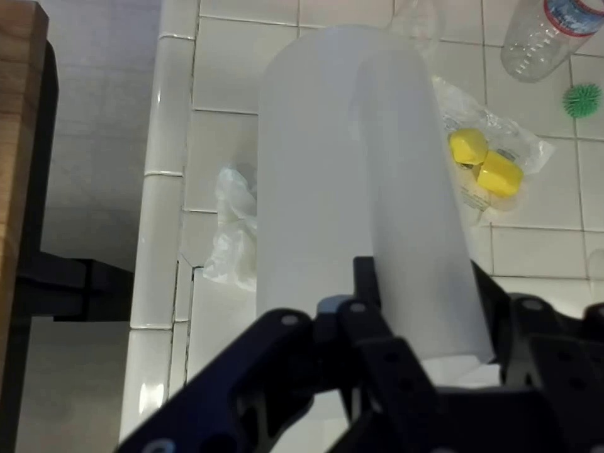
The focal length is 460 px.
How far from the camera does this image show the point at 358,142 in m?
0.183

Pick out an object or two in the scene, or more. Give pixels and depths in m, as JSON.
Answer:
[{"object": "jug", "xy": [316, 170], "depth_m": 0.183}]

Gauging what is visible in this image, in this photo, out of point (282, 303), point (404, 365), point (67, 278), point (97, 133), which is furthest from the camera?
point (97, 133)

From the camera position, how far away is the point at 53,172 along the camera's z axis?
1.467 metres

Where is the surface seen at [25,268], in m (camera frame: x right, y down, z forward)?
(-0.302, 0.047, 0.526)

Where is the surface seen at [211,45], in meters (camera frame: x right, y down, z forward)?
(-0.098, -0.197, 0.512)

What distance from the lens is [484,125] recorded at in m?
0.507

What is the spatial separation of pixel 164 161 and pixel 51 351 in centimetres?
107.4

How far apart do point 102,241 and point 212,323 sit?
3.591 ft

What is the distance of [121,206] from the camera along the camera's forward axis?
1.455m

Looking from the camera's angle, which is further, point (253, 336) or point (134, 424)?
point (134, 424)

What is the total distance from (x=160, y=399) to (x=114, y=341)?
973 millimetres

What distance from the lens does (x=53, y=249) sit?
1.418 metres

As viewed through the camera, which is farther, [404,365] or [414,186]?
[414,186]

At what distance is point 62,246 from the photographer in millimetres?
1422

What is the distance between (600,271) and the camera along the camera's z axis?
49.4 centimetres

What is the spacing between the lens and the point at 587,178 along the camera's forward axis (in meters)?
0.512

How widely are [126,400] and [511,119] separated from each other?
0.500m
